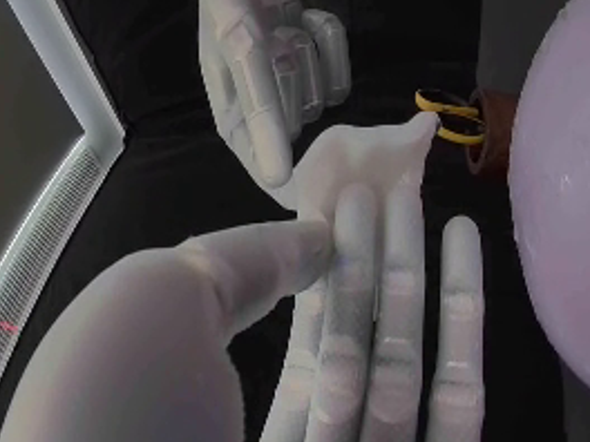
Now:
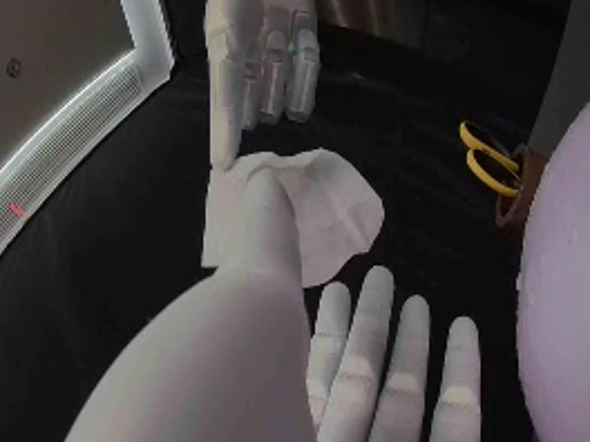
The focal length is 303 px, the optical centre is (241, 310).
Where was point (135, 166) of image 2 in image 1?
[112, 245]
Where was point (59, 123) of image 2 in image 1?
[29, 230]
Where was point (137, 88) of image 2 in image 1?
[95, 169]
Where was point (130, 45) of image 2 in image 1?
[80, 131]
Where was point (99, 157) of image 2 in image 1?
[75, 248]
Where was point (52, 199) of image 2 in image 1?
[40, 305]
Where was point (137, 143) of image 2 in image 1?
[108, 223]
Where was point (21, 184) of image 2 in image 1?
[6, 300]
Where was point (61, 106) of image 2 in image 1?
[27, 212]
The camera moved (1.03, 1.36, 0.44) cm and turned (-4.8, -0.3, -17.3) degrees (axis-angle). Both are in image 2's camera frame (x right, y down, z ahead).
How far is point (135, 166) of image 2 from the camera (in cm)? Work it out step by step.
Match in image 1: (112, 245)
Lens distortion: too large to triangulate
Estimated depth: about 104.5 cm
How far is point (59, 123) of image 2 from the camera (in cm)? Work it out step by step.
Match in image 1: (29, 230)
Lens distortion: too large to triangulate
Estimated depth: about 104.7 cm
